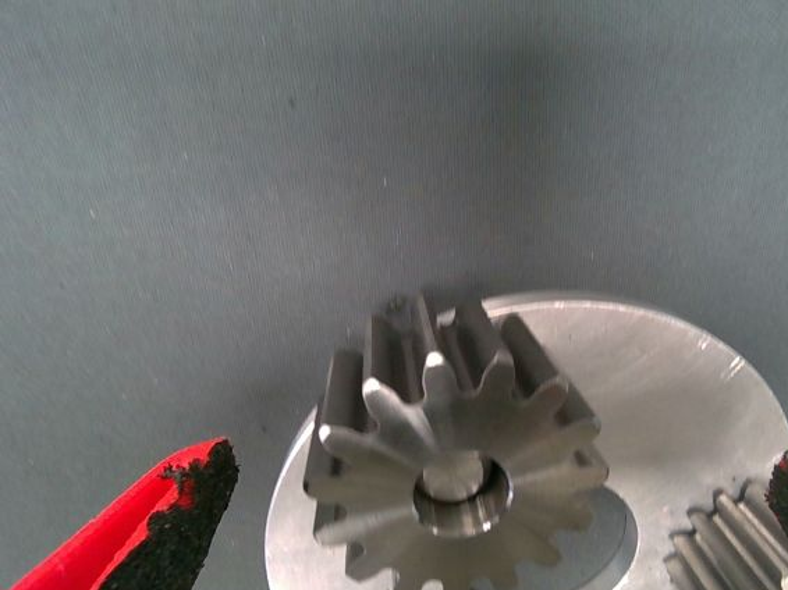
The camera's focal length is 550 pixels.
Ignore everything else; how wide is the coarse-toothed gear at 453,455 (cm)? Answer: 4.8
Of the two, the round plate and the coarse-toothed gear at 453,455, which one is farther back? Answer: round plate
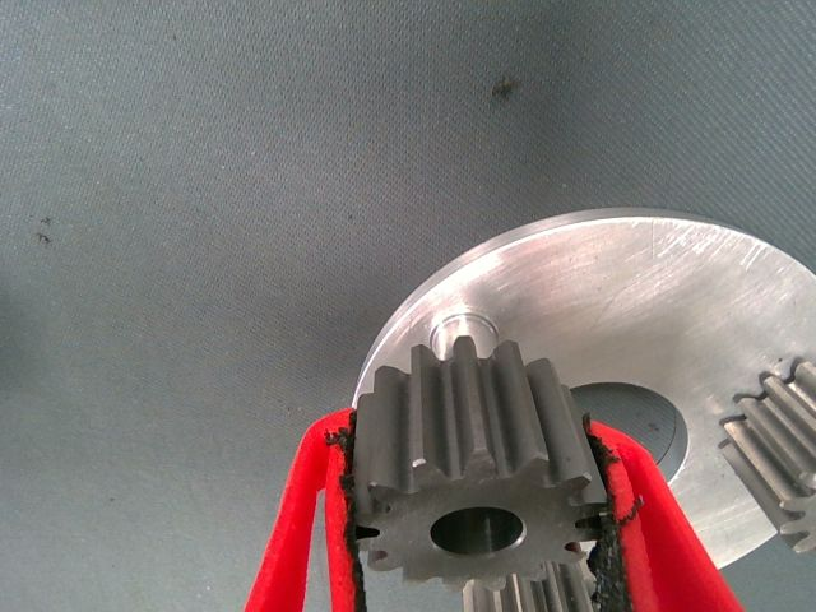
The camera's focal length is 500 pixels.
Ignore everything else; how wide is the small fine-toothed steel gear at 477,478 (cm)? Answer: 3.7
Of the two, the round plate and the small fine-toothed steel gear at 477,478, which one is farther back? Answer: round plate
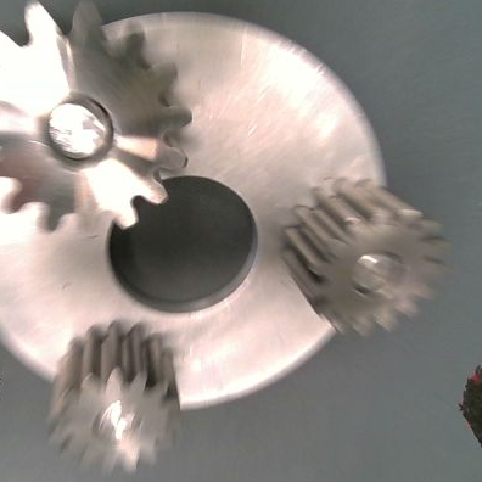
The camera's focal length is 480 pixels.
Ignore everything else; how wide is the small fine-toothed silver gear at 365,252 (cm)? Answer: 4.3
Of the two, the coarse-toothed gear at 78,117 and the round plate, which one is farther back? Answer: round plate
